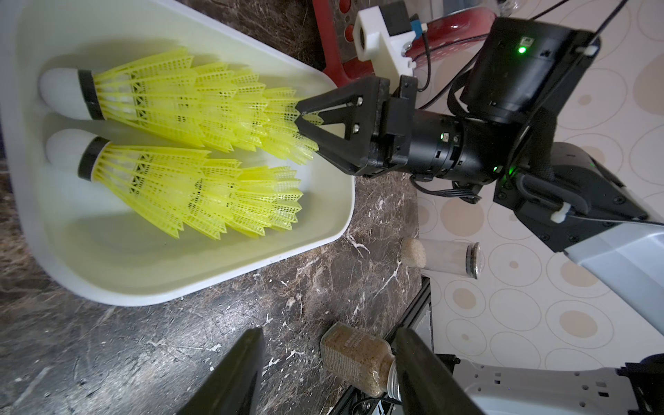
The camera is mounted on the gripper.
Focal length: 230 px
Question: By how much does the camera's distance to the point at (316, 262) exceed its distance to the point at (174, 135)? Tell me briefly.
Answer: Depth difference is 162 millimeters.

Question: Find the distance between the point at (127, 45) and the camera. Tell me briefly.
Answer: I'd say 148 millimeters.

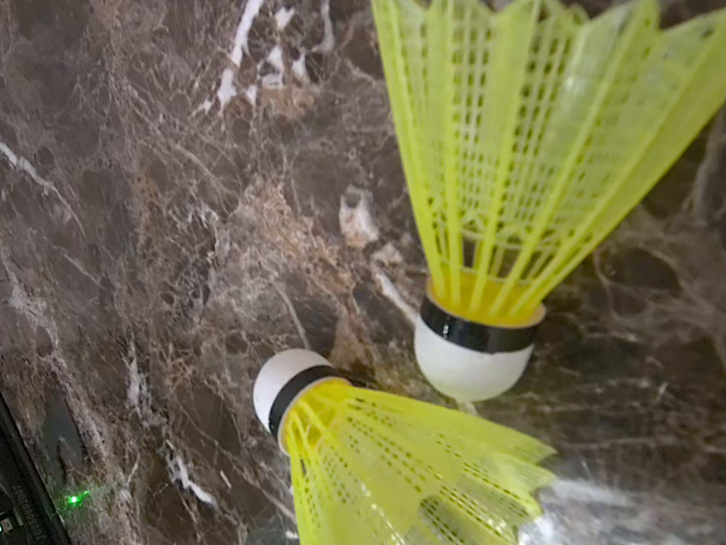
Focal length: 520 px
Question: By how much does the camera's distance to the point at (110, 261) exceed its distance to the point at (710, 380)? Tell me briefly.
Answer: Depth difference is 108 millimeters.

Question: Find the distance between the point at (32, 135) and the camera. Tell me briefly.
Answer: I'd say 252 millimeters.

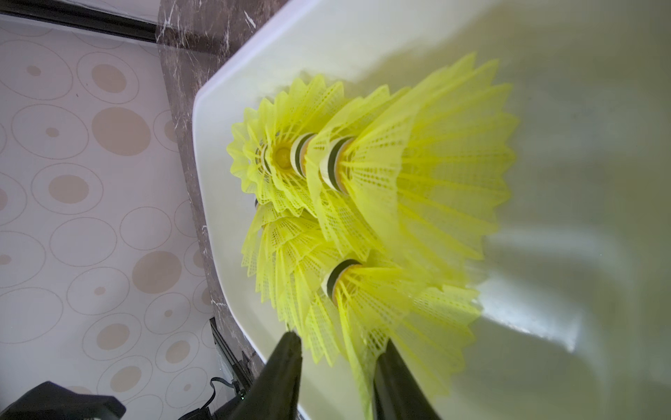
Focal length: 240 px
Question: By how much does the camera's distance to the point at (111, 43) exceed its distance to the point at (586, 254)? Tell me briefly.
Answer: Depth difference is 466 millimeters.

Question: Find the distance between the point at (260, 219) and the camera. Tell me briefly.
Answer: I'd say 162 millimeters.

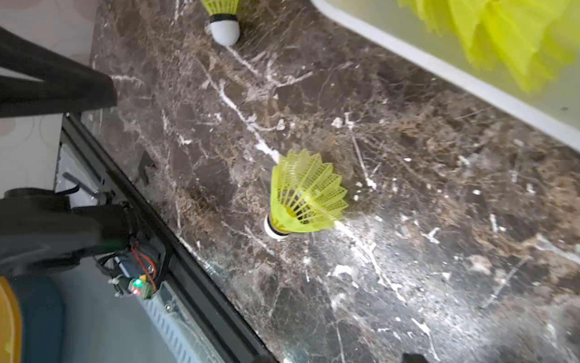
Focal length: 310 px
Question: By how much does the camera's distance to the point at (130, 182) exceed its distance to the point at (574, 340)? Tell me briefly.
Answer: Depth difference is 354 millimeters.

Question: Find the distance between the point at (320, 297) and the camera. Tell me briefly.
Answer: I'd say 269 millimeters.

